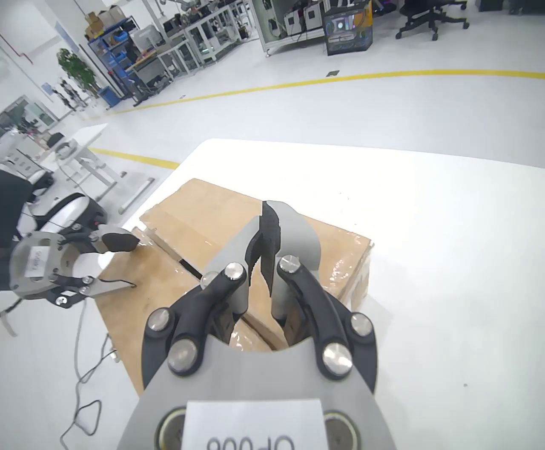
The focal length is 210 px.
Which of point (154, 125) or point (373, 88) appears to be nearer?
point (373, 88)

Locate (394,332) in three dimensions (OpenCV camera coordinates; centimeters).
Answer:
(17.8, 15.3, 26.8)

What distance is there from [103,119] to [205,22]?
315.1 centimetres

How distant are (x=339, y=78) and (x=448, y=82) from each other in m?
0.905

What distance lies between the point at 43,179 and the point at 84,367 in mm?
3539

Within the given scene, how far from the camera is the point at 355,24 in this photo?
6.242ft

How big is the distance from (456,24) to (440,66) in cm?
95.3

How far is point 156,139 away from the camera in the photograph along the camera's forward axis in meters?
2.742

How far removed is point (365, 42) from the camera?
1.966 metres

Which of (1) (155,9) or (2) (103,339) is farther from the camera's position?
(1) (155,9)

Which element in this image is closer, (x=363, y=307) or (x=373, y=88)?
(x=363, y=307)

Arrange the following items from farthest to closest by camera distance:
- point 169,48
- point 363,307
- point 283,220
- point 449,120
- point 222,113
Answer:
point 169,48 > point 222,113 > point 449,120 > point 363,307 > point 283,220

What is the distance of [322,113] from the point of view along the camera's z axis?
165.7 centimetres

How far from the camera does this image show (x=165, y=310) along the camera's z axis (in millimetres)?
71

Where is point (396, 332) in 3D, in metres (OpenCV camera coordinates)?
(0.180, 0.153, 0.267)

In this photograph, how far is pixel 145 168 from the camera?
7.643 ft

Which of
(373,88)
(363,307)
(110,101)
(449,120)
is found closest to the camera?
(363,307)

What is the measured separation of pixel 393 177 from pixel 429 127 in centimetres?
119.3

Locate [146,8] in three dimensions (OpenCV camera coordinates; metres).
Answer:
(-2.566, -4.648, 4.042)

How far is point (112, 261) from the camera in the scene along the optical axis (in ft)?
1.003

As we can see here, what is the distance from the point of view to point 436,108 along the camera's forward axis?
123.5 cm

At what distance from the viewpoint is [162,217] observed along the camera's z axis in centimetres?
32.6

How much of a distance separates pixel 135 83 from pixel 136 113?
3.055ft
